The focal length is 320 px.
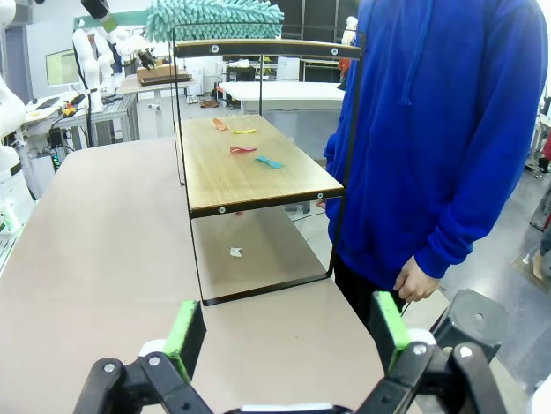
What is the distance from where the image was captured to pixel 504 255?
1821 millimetres

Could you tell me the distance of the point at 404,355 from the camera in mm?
90

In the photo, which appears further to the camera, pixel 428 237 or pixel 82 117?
pixel 82 117

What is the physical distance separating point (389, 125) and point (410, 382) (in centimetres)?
45.0

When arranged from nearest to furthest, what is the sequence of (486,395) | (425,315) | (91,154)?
(486,395)
(91,154)
(425,315)

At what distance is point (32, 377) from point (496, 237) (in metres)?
2.658

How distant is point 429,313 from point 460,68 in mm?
1422

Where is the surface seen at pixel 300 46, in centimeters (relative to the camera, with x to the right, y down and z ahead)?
(2.6, -16.7, 30.1)

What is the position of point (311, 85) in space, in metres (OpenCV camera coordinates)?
(0.277, -0.932, 2.299)

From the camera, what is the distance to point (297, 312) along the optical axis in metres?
0.434

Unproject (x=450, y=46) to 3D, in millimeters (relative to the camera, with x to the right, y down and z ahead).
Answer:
(241, -222, 351)

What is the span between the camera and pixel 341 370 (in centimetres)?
35.0

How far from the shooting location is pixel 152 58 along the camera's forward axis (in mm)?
2133

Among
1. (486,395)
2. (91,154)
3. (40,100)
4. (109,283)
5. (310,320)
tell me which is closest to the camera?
(486,395)

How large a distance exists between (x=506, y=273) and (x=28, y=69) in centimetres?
674.1

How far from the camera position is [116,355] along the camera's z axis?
0.347 m

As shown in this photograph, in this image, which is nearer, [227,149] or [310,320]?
[310,320]

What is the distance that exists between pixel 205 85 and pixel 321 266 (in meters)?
6.483

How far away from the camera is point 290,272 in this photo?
1.674ft

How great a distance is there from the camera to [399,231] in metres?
0.523

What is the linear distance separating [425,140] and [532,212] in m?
2.988

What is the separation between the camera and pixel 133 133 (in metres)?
2.497

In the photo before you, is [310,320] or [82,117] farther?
[82,117]
